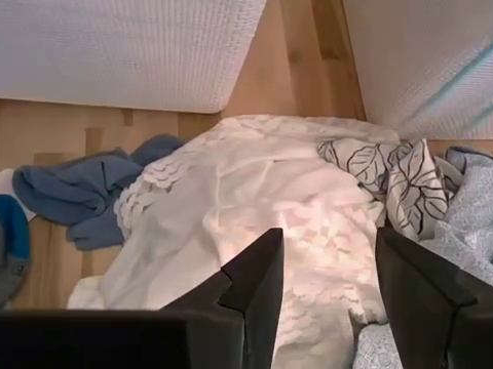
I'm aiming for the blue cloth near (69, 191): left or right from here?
Should be left.

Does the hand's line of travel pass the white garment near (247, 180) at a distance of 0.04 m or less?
Nope

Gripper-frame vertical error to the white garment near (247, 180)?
It's 0.047 m down.

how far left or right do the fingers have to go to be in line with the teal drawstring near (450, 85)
Close to 0.120 m right.

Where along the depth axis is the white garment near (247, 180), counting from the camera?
Roughly 0.306 m from the viewpoint.

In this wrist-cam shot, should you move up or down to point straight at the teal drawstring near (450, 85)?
Up, as the camera sees it.

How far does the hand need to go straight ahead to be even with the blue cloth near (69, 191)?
Roughly 0.176 m.

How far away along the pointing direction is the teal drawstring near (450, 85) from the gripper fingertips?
Roughly 0.193 m ahead of the tips.

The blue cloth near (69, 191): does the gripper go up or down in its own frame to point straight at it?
It's down.

